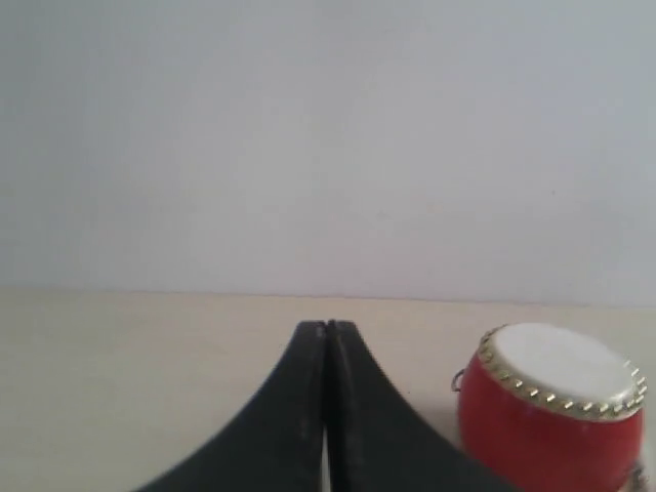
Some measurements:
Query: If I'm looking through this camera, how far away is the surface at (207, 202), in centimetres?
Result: Approx. 64.3 centimetres.
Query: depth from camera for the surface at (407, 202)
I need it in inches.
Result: Approx. 26.3 inches.
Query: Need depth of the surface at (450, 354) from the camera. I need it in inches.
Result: Approx. 22.9 inches.
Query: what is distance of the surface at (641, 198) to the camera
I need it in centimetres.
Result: Approx. 70.3 centimetres.
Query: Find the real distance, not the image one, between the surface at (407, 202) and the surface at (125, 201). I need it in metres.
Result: Approx. 0.360 metres.
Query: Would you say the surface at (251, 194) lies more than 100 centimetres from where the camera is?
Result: No.
